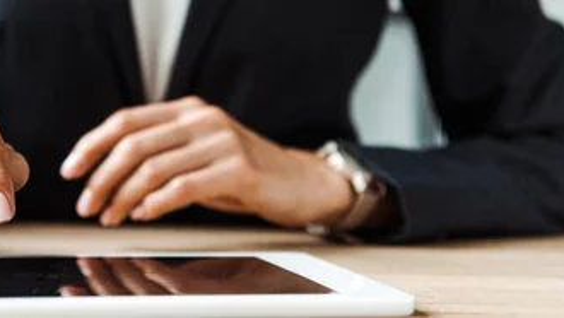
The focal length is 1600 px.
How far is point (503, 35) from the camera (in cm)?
109.0
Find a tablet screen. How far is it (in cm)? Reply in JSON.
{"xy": [79, 277], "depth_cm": 65.4}
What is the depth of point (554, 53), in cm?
108.3
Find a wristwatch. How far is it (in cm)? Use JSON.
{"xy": [361, 194], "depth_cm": 90.0}
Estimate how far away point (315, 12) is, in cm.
106.8
